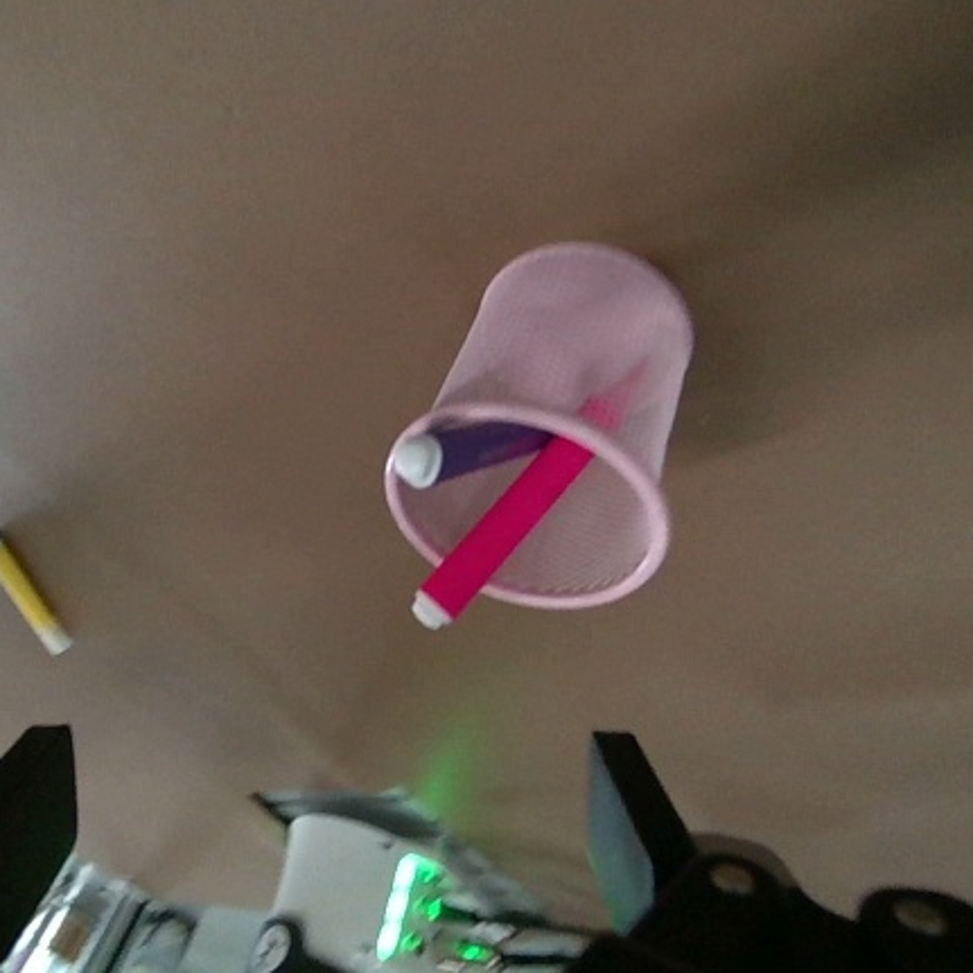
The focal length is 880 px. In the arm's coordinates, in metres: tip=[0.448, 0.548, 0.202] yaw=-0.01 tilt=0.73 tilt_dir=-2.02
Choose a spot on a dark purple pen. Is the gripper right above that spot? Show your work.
Dark purple pen: at (468, 450)
Going straight down, the gripper lands at: (571, 220)
Error right in the picture ~ -0.005 m
Error up in the picture ~ -0.016 m
Picture right, in the arm's axes = (cos(yaw), sin(yaw)) = (cos(-0.01), sin(-0.01)) = (1.000, -0.010)
Picture up, in the arm's axes = (-sin(yaw), cos(yaw)) = (0.010, 1.000)
Move = error right * picture right + error up * picture up = -0.005 * (1.000, -0.010) + (-0.016) * (0.010, 1.000) = (-0.005, -0.016) m
New position = tip + move = (0.448, 0.548) + (-0.005, -0.016) = (0.443, 0.532) m
Distance to move = sqrt((-0.005)**2 + (-0.016)**2) = 0.017 m
Lined up (within 0.02 m)? 0.017 < 0.02, so yes
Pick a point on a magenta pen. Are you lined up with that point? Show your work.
Magenta pen: at (515, 524)
Going straight down, the gripper lands at: (571, 220)
Error right in the picture ~ 0.011 m (as if seen from straight overhead; perspective puts the point's pixel left of the landing spot)
Error up in the picture ~ -0.039 m
Picture right, in the arm's axes = (cos(yaw), sin(yaw)) = (cos(-0.01), sin(-0.01)) = (1.000, -0.010)
Picture up, in the arm's axes = (-sin(yaw), cos(yaw)) = (0.010, 1.000)
Move = error right * picture right + error up * picture up = 0.011 * (1.000, -0.010) + (-0.039) * (0.010, 1.000) = (0.011, -0.039) m
New position = tip + move = (0.448, 0.548) + (0.011, -0.039) = (0.459, 0.509) m
Distance to move = sqrt(0.011**2 + (-0.039)**2) = 0.041 m
Lined up (within 0.02 m)? 0.041 >= 0.02, so no
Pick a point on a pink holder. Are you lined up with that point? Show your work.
Pink holder: at (576, 330)
Going straight down, the gripper lands at: (571, 220)
Error right in the picture ~ 0.013 m
Error up in the picture ~ -0.017 m
Picture right, in the arm's axes = (cos(yaw), sin(yaw)) = (cos(-0.01), sin(-0.01)) = (1.000, -0.010)
Picture up, in the arm's axes = (-sin(yaw), cos(yaw)) = (0.010, 1.000)
Move = error right * picture right + error up * picture up = 0.013 * (1.000, -0.010) + (-0.017) * (0.010, 1.000) = (0.013, -0.017) m
New position = tip + move = (0.448, 0.548) + (0.013, -0.017) = (0.461, 0.531) m
Distance to move = sqrt(0.013**2 + (-0.017)**2) = 0.021 m
Lined up (within 0.02 m)? 0.021 >= 0.02, so no
